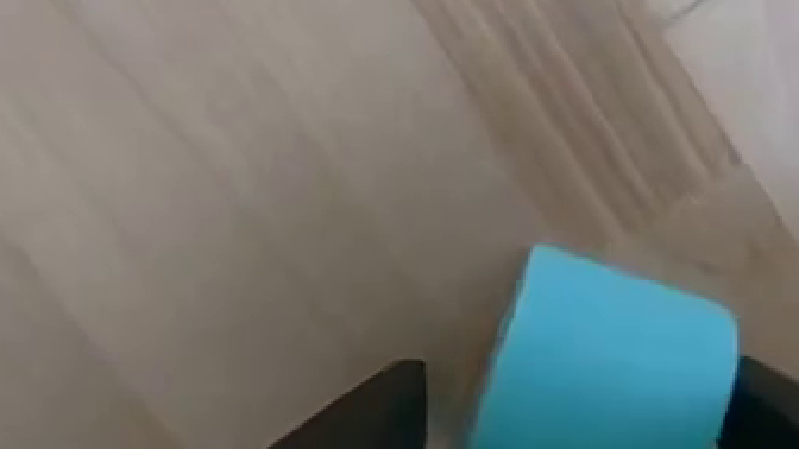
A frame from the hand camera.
> Tell me the distance from the viewpoint to the cyan block at column 598, row 395.
9.2 cm
